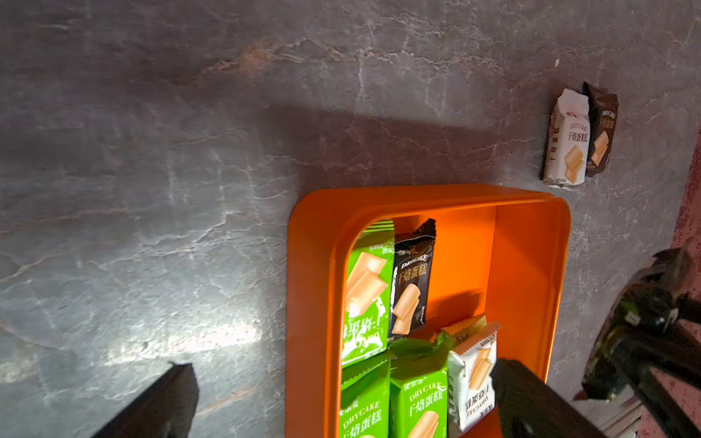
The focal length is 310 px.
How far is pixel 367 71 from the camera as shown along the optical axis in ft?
0.597

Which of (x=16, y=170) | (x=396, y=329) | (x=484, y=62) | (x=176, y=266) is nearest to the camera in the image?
(x=16, y=170)

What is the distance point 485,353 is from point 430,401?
5.8 cm

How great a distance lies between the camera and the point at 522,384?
8.4 cm

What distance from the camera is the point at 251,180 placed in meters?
0.160

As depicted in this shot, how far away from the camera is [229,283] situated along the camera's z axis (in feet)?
0.542

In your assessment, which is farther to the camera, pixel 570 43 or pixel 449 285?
pixel 570 43

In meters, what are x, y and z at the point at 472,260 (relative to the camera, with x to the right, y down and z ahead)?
(0.102, 0.032, 0.267)

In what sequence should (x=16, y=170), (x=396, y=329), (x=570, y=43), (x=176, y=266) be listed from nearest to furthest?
(x=16, y=170) < (x=176, y=266) < (x=396, y=329) < (x=570, y=43)

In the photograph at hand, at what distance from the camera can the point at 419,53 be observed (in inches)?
7.84

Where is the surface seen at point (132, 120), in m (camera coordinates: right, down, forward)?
(-0.093, -0.039, 0.129)

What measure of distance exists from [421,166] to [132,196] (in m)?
0.170

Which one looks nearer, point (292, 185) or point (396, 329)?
point (292, 185)

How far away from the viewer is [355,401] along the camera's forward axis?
183 millimetres

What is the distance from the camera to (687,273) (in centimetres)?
15.0

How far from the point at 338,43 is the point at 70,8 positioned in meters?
0.116

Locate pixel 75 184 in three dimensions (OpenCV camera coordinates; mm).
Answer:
(-112, -13, 124)

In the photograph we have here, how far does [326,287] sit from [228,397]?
95mm

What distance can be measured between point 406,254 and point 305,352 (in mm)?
78

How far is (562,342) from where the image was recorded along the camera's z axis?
1.299 ft

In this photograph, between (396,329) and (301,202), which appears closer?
(301,202)

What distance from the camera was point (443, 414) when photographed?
23.3 cm

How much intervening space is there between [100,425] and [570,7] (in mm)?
431
